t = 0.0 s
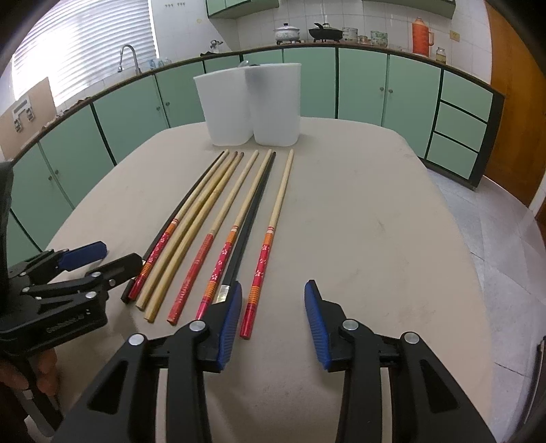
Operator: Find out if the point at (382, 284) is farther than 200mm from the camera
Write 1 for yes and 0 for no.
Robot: 0
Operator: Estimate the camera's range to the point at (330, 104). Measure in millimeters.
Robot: 1326
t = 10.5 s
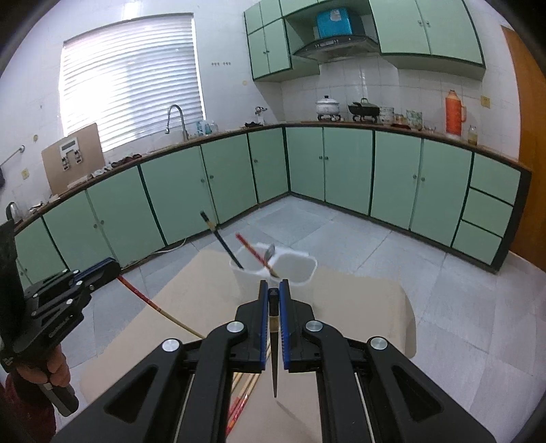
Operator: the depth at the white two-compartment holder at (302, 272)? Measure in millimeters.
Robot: 371
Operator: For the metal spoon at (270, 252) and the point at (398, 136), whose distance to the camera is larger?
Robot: point at (398, 136)
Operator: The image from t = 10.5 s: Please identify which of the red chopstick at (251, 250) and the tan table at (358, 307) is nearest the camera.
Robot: red chopstick
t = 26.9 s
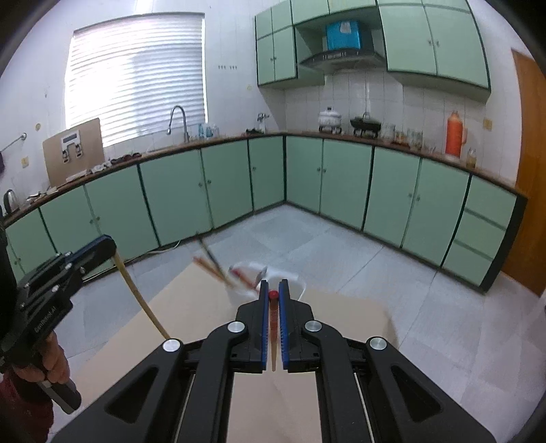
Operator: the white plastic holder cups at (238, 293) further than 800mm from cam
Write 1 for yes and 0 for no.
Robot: 0
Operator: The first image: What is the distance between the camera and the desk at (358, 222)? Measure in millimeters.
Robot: 168
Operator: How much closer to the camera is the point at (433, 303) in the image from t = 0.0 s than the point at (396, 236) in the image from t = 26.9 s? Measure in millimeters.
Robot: 1268
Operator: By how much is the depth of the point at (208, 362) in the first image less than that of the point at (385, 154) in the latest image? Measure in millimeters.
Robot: 1163
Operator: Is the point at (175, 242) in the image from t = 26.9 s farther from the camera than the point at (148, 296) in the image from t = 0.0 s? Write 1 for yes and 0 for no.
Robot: 1
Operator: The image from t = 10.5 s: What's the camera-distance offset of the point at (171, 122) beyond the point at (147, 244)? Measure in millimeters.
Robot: 222
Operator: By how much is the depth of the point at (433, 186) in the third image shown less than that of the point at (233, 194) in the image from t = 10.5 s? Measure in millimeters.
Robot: 705
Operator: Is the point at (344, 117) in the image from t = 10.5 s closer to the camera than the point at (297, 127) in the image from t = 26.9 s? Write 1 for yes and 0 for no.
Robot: 1
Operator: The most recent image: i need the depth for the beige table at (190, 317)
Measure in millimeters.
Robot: 438
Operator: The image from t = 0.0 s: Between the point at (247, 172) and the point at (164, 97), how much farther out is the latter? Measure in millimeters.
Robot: 869
